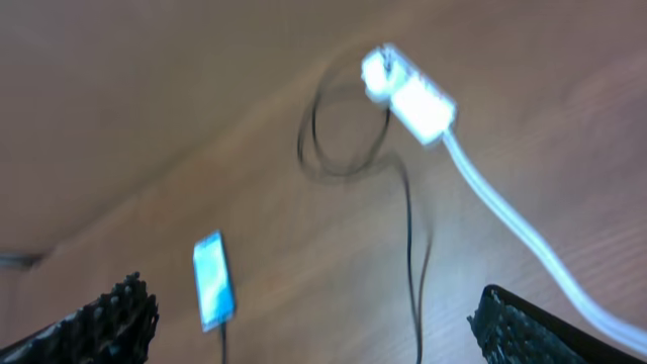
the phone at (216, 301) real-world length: 168mm
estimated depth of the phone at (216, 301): 589mm
